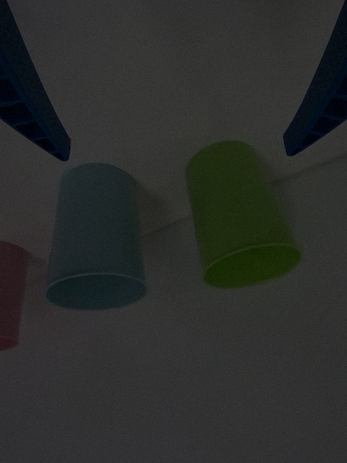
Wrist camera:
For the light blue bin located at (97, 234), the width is 14 cm.
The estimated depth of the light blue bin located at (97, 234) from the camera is 44 cm.
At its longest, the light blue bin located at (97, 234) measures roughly 27 cm.
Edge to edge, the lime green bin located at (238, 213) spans 15 cm.
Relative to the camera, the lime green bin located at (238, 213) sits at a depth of 44 cm.
